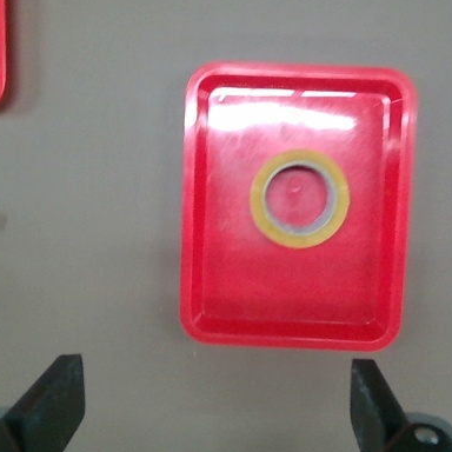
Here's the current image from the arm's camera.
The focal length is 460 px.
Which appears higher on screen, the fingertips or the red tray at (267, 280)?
The red tray at (267, 280).
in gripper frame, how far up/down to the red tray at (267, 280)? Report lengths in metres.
Down: 0.084 m.
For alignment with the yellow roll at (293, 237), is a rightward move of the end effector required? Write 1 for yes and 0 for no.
1
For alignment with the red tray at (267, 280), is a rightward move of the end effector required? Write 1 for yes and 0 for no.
1
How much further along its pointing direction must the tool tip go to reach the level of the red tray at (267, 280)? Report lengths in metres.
Approximately 0.399 m.
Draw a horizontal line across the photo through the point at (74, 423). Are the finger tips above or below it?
Above.
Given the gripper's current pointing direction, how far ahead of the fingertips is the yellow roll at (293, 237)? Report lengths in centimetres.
Approximately 38.6 cm.
